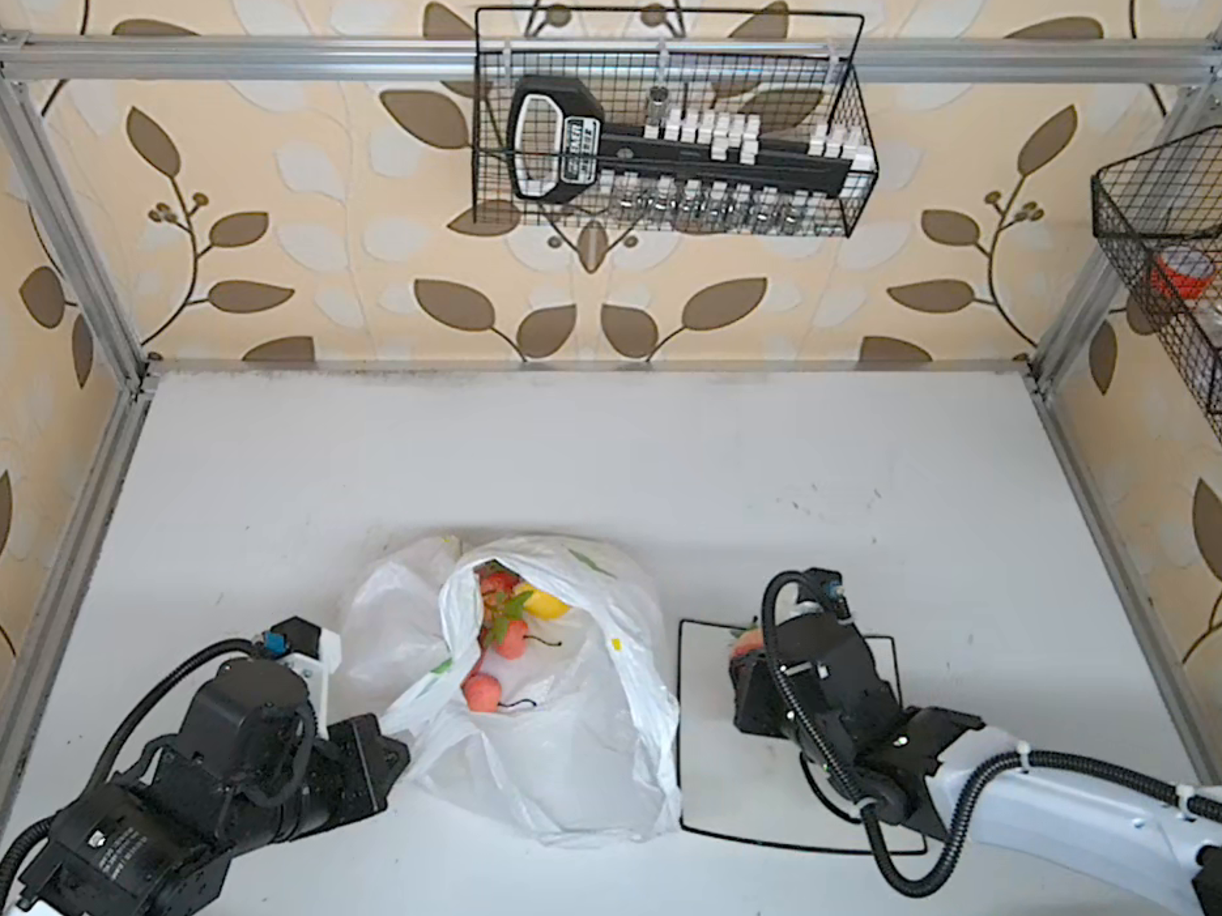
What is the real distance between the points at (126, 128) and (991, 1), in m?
0.875
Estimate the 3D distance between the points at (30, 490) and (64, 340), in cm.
20.9
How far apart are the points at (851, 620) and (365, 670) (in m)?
0.409
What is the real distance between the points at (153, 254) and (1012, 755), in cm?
102.3
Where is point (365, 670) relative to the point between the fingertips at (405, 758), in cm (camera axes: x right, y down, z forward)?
-4.5, -5.0, 8.2
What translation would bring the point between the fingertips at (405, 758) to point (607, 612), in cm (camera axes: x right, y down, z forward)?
15.7, -11.1, 1.5
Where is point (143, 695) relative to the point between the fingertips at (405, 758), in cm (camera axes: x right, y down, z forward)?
-18.3, -6.1, -5.0
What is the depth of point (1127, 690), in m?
0.947
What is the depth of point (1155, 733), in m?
0.930
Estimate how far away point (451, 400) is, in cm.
122.2
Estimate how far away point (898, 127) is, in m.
1.005
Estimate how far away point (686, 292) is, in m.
1.184
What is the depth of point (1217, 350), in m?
0.716
